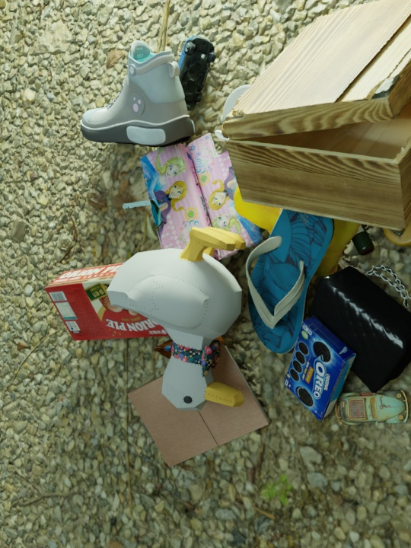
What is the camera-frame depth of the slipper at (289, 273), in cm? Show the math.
Edges: (316, 215), (269, 350)
Physical size across the line of sight ≈ 19.9 cm
Size in the image = √((316 − 269)² + (350 − 215)²) = 143 px
Focal length ≈ 700 px
Depth = focal length × physical size ÷ size in the image = 700 × 19.9 ÷ 143 = 97.4 cm
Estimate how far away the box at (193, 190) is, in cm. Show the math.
Edges: (210, 133), (246, 245)
Physical size across the line of sight ≈ 18.8 cm
Size in the image = √((246 − 210)² + (245 − 133)²) = 118 px
Depth = focal length × physical size ÷ size in the image = 700 × 18.8 ÷ 118 = 111.5 cm
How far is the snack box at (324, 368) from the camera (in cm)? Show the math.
Edges: (311, 317), (321, 419)
Physical size across the line of sight ≈ 14.4 cm
Size in the image = √((321 − 311)² + (419 − 317)²) = 102 px
Depth = focal length × physical size ÷ size in the image = 700 × 14.4 ÷ 102 = 98.8 cm
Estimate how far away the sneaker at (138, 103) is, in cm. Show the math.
Edges: (80, 123), (194, 123)
Physical size across the line of sight ≈ 18.6 cm
Size in the image = 194 − 80 = 114 px
Depth = focal length × physical size ÷ size in the image = 700 × 18.6 ÷ 114 = 114.2 cm
